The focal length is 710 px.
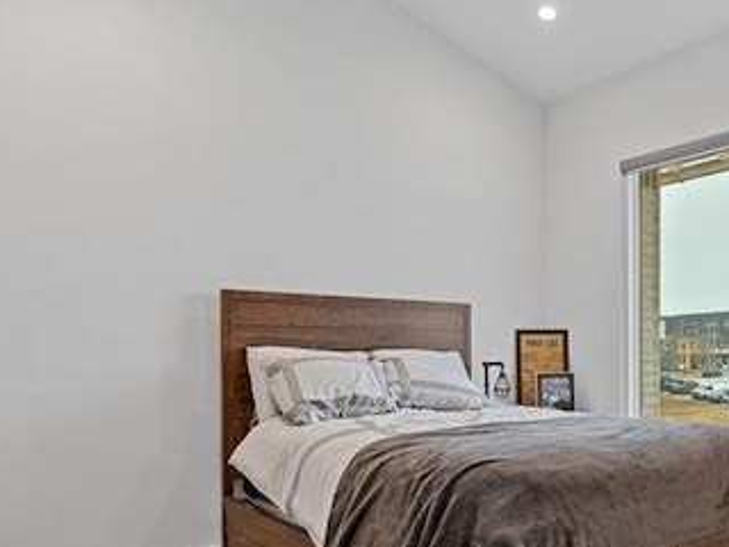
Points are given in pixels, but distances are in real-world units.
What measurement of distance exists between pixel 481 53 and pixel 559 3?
29.7 inches

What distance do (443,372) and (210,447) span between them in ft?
4.08

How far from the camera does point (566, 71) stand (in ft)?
15.2

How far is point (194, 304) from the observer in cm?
366

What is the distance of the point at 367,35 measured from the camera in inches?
172

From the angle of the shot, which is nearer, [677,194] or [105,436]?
[105,436]

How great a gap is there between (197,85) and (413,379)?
1.80 m

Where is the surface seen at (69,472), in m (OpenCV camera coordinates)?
(-1.27, 0.89, 3.32)

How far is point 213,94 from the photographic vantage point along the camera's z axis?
12.6 feet

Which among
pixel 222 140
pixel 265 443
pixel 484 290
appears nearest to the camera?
pixel 265 443

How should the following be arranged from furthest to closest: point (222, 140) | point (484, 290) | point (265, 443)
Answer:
point (484, 290) > point (222, 140) > point (265, 443)

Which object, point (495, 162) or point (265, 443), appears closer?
point (265, 443)

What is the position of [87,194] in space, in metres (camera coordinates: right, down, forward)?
(-1.19, -0.33, 3.48)

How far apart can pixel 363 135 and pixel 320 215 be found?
0.57 m

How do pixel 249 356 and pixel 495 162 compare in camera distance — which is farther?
pixel 495 162

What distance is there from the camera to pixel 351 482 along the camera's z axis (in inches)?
90.5

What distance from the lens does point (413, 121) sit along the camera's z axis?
448cm

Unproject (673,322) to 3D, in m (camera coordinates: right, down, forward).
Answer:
(1.92, 0.30, 4.19)

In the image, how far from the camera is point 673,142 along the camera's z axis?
4.05 m

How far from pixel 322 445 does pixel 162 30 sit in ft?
7.16

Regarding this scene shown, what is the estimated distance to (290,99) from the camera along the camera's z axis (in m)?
4.05

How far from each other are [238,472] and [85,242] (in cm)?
125

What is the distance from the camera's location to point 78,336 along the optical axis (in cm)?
339
